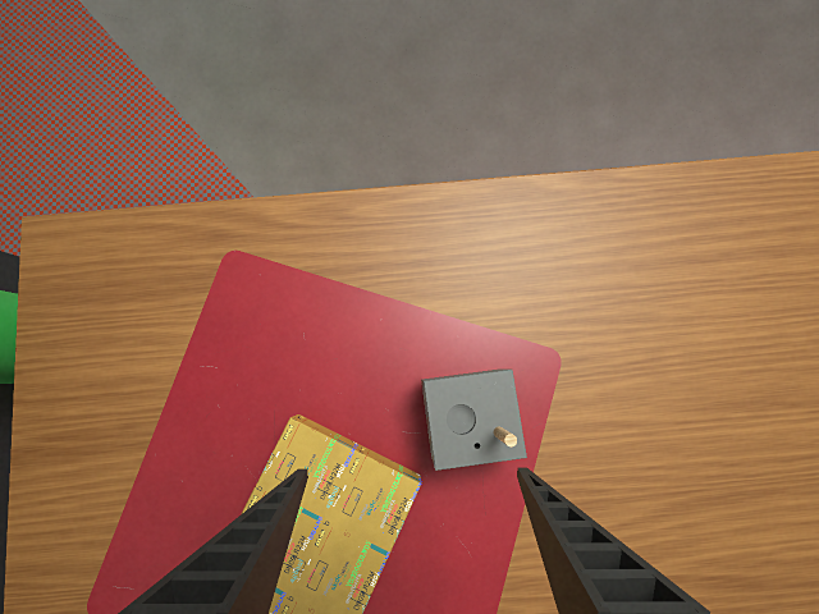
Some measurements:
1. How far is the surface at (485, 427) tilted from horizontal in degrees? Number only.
0
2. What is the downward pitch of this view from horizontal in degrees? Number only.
82
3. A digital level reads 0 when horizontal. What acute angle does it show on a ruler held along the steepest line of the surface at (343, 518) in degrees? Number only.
0
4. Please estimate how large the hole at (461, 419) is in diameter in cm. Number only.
2
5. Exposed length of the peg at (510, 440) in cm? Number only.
4
